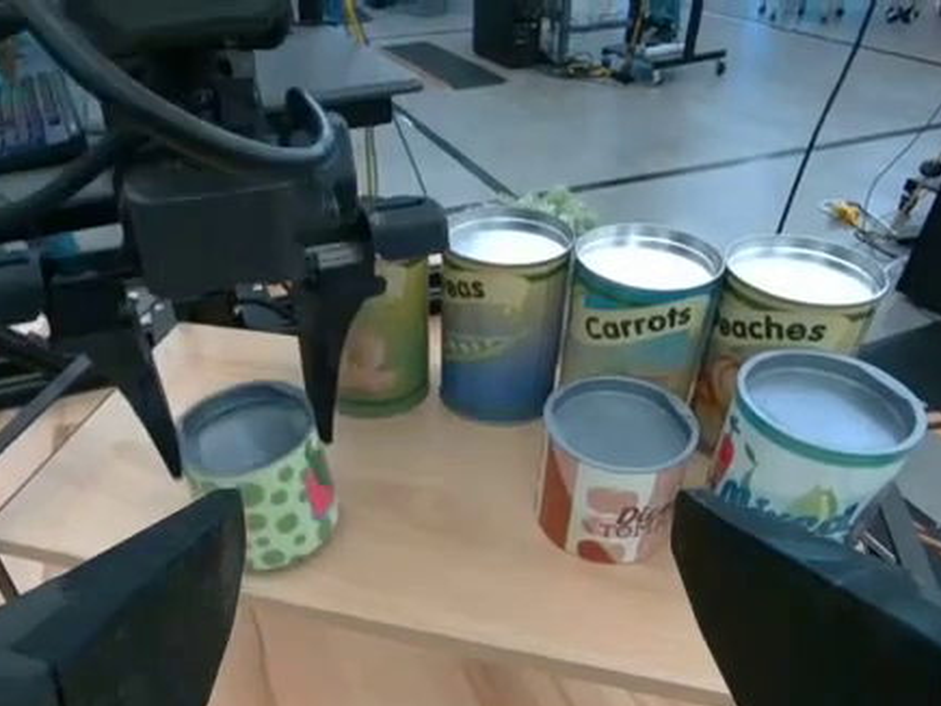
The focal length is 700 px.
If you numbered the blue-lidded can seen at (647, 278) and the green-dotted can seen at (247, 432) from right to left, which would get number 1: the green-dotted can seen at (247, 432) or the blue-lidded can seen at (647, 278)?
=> The blue-lidded can
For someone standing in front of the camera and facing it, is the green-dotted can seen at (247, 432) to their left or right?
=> Right
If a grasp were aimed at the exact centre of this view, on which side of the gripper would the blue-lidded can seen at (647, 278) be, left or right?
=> Right
